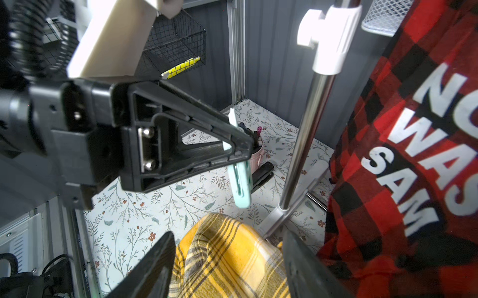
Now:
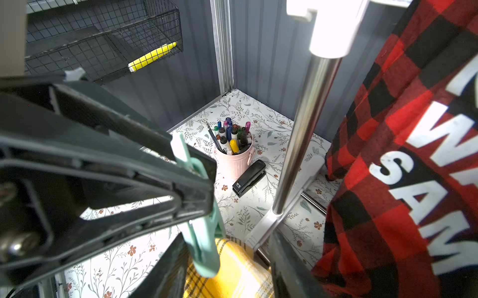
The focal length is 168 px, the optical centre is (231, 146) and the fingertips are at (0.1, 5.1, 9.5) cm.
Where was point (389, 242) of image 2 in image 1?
[376, 220]
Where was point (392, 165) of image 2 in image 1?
[378, 158]
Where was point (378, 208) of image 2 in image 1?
[368, 194]
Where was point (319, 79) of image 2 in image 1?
[320, 90]
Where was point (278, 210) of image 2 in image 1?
[284, 205]
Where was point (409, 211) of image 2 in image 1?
[391, 193]
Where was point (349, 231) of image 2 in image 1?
[346, 216]
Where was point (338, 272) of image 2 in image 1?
[336, 253]
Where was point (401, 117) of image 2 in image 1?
[384, 120]
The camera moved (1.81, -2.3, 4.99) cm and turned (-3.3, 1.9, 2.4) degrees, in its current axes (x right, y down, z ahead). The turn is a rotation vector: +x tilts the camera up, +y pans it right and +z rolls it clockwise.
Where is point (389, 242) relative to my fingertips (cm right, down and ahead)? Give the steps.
In image 1: (376, 220)
Lens distortion: small
Without the rotation = (376, 220) rotated by (3.3, -1.9, -2.4) degrees = (366, 201)
Parallax in y = 201 - 242 = -41 px
Pixels from centre = 201 - 146 = 55 px
Depth = (focal length × move down - pixels from centre × move ahead) / parallax = (168 × (-2.3) - 55 × 4.99) / (-41) = (-386.4 - 274.45) / (-41) = -660.85 / (-41) = 16.1 cm
Right of the camera ≈ 15.2 cm
Down from the camera ≈ 8.7 cm
From the fingertips = (right, down, depth) - fingertips = (15.2, 8.7, 16.1) - (0.1, 5.1, 9.5) = (15.1, 3.6, 6.6) cm
Would closing now pinch that exact spot? no
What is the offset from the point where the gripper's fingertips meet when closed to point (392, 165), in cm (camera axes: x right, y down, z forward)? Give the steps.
In image 1: (378, 158)
Lens distortion: small
Without the rotation = (378, 158) rotated by (3.3, -1.9, -2.4) degrees = (368, 142)
Parallax in x = 368 - 392 = -24 px
Pixels from centre = 368 - 231 = 137 px
Depth = (focal length × move right - pixels from centre × move ahead) / parallax = (168 × 1.81 - 137 × 4.99) / (-24) = (304.08 - 683.63) / (-24) = -379.55 / (-24) = 15.8 cm
Right of the camera = (x - centre x) × depth / focal length = (392 - 231) × 15.8 / 168 = 15.1 cm
Down from the camera = (y - centre y) × depth / focal length = (165 - 146) × 15.8 / 168 = 1.8 cm
From the fingertips = (right, down, depth) - fingertips = (15.1, 1.8, 15.8) - (0.1, 5.1, 9.5) = (15.0, -3.3, 6.3) cm
Would closing now pinch that exact spot? no
